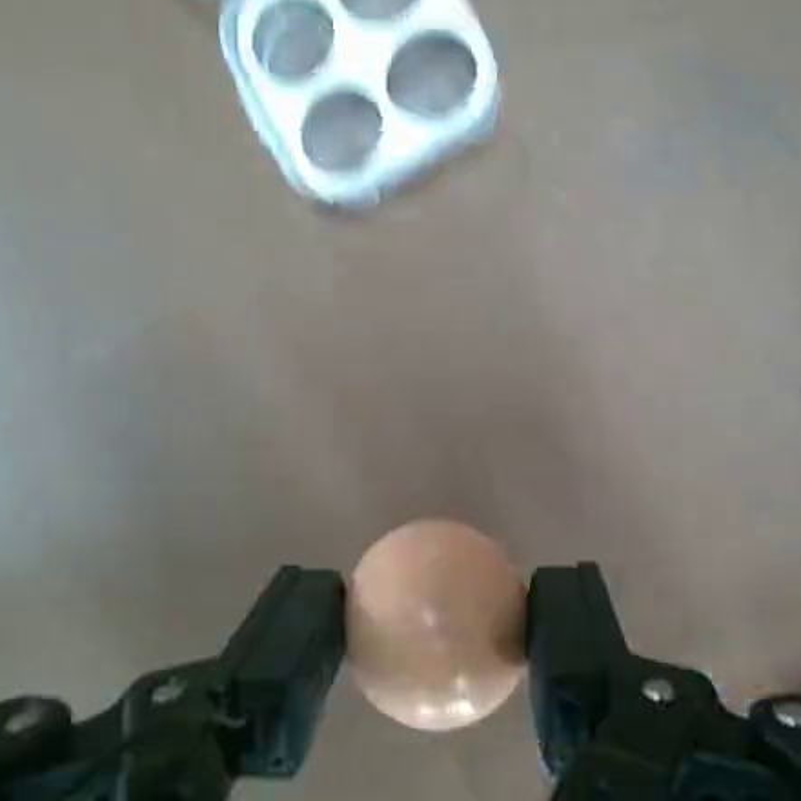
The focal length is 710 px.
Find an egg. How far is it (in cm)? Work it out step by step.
Location: (434, 623)
Edge pixels: (436, 519), (436, 730)
Apparent span = 730 - 519 = 211 px
Actual span ≈ 3.8 cm
Distance = focal length · actual span / apparent span = 710 · 3.8 / 211 = 12.8 cm
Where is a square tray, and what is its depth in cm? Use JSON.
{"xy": [355, 70], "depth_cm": 30.3}
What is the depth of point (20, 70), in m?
0.36
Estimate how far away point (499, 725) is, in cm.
35.5
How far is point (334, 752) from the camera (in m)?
0.37
